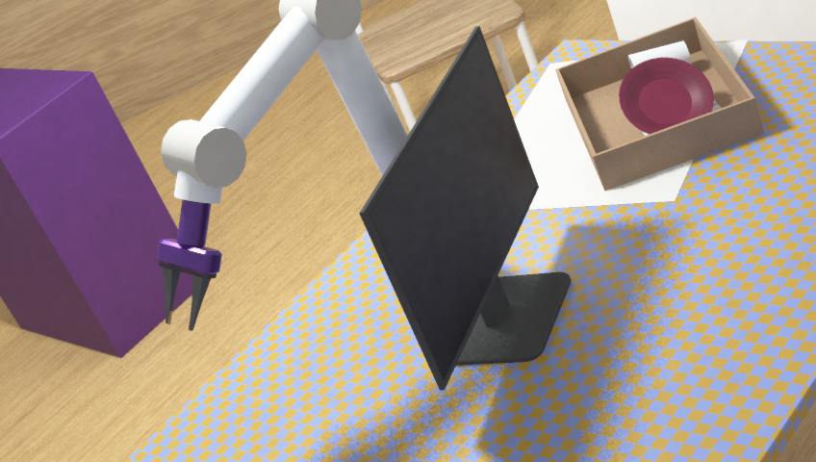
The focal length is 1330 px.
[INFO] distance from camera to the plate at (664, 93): 8.2 ft.
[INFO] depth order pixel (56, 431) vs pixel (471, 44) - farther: Pixel (56, 431).
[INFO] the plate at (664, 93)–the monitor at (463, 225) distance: 2.1 ft.
